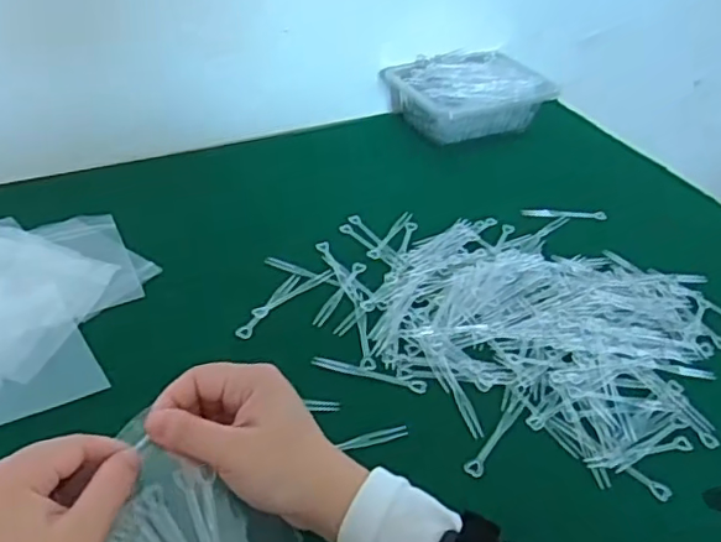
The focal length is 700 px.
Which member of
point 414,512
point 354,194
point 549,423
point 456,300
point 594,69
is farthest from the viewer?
point 594,69

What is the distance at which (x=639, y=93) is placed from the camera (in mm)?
1179

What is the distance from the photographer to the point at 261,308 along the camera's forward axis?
1.859 feet

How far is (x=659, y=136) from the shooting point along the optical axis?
3.990ft

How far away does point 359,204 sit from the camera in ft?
2.25

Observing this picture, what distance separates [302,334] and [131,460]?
0.20m

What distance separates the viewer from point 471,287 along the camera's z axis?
59.0 cm

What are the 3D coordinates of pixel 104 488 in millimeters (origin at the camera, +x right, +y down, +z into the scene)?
(-127, 108, 349)

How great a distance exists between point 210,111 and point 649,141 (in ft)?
2.71

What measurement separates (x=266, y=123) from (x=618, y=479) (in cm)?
51.2

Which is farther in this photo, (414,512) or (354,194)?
(354,194)

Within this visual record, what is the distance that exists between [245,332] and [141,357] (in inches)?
3.12

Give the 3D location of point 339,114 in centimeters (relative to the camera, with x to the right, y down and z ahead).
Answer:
(-2.4, -18.1, 80.6)

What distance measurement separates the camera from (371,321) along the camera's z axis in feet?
1.86

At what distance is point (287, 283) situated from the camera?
1.944 feet

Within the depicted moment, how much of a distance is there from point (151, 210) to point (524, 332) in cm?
35.3

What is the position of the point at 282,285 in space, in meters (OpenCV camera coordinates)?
(-0.066, 0.012, 0.592)

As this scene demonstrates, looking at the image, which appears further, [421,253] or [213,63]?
[213,63]

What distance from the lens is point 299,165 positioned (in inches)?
29.00

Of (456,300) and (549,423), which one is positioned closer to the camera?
(549,423)

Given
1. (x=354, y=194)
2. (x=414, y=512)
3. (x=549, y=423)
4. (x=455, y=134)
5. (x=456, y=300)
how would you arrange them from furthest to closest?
1. (x=455, y=134)
2. (x=354, y=194)
3. (x=456, y=300)
4. (x=549, y=423)
5. (x=414, y=512)

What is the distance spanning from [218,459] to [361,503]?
0.08 meters

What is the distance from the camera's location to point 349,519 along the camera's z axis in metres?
0.36
